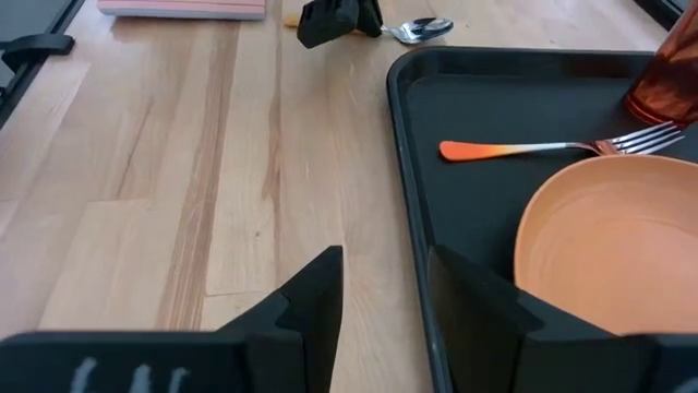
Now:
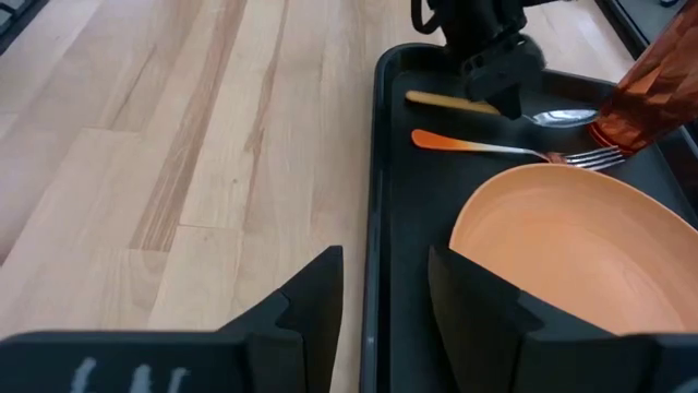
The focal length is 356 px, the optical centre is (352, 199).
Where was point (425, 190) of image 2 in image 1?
[468, 208]
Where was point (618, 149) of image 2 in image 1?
[674, 124]
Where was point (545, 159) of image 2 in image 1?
[592, 150]
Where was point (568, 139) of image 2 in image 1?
[609, 122]
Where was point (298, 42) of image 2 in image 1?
[299, 68]
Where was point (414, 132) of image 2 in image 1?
[442, 145]
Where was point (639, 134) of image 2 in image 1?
[693, 104]
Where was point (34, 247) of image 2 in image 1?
hidden
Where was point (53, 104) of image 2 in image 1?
[54, 182]
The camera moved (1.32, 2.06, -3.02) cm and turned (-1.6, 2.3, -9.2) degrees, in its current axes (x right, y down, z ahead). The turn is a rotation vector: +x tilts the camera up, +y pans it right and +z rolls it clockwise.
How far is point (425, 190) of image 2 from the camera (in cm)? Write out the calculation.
In image 1: (468, 208)
Lens distortion: small
Without the rotation = (468, 208) rotated by (1.6, -2.3, 9.2) degrees = (450, 215)
Disparity in x = 450 - 425 = 25 px
Pixels from centre = 450 - 352 = 98 px
Depth = (focal length * move right - pixels from centre * move ahead) / disparity = (356 * 1.32 - 98 * (-3.02)) / 25 = (469.92 - (-295.96)) / 25 = 765.88 / 25 = 30.6 cm
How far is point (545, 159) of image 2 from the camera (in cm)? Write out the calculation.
In image 1: (592, 150)
Lens distortion: small
Without the rotation = (592, 150) rotated by (1.6, -2.3, 9.2) degrees = (578, 178)
Disparity in x = 578 - 545 = 33 px
Pixels from centre = 578 - 352 = 226 px
Depth = (focal length * move right - pixels from centre * move ahead) / disparity = (356 * 1.32 - 226 * (-3.02)) / 33 = (469.92 - (-682.52)) / 33 = 1152.44 / 33 = 34.9 cm
